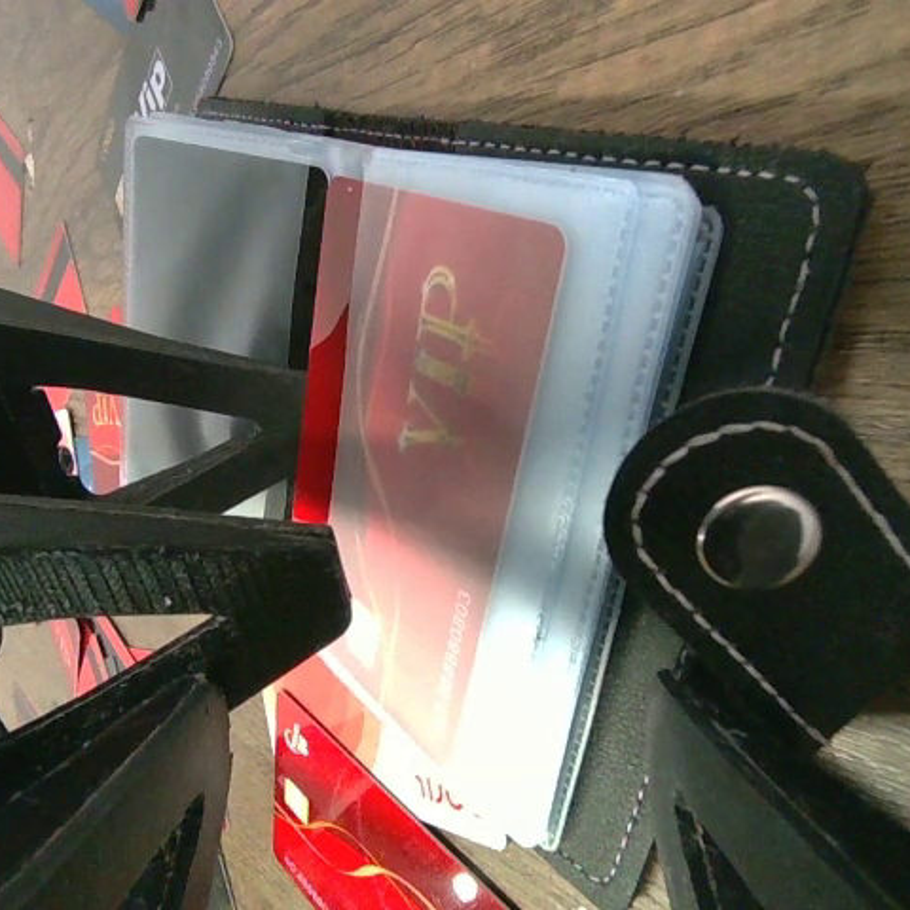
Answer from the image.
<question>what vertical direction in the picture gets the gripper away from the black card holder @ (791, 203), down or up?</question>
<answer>down</answer>
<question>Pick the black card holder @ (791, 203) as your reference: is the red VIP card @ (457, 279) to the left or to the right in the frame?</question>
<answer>left</answer>
